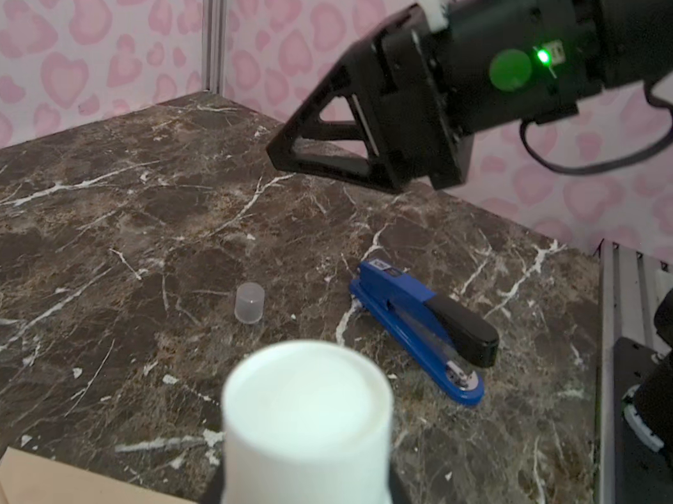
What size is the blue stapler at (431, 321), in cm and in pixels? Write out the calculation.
Actual size ≈ 13.0 cm
Opposite edges: (368, 259), (475, 365)
Apparent size = √((475 - 368)² + (365 - 259)²) = 151 px
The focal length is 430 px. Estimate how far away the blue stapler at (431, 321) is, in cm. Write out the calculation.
Depth = focal length × actual size / apparent size = 430 × 13.0 / 151 = 37.0 cm
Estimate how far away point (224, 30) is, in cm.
82.1
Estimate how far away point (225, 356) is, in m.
0.36
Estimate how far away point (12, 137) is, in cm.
59.3
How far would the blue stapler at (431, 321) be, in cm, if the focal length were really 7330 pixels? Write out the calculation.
Depth = focal length × actual size / apparent size = 7330 × 13.0 / 151 = 631.1 cm
